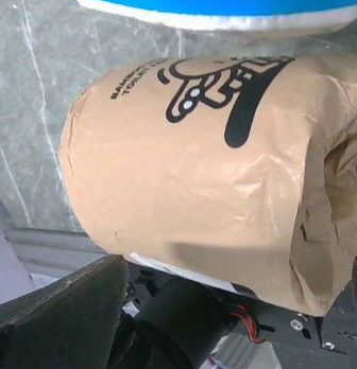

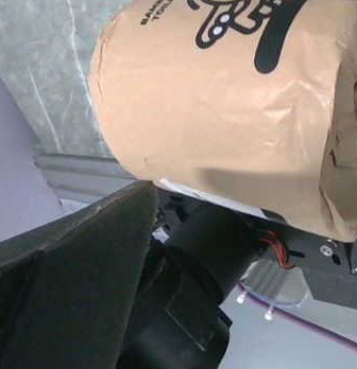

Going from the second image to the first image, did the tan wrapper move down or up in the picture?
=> down
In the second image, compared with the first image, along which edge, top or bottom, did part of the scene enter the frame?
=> bottom
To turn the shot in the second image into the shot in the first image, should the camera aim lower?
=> no
